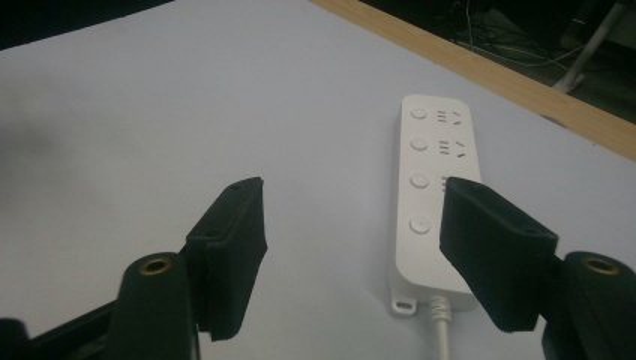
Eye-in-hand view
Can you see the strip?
yes
